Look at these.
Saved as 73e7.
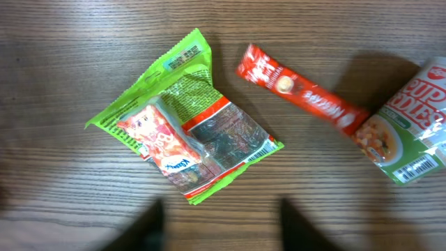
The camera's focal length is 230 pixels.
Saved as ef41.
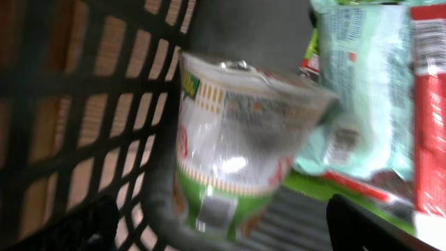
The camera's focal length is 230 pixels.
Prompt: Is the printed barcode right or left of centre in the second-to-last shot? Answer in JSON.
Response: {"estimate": "right"}

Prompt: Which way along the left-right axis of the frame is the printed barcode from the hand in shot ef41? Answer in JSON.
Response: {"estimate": "right"}

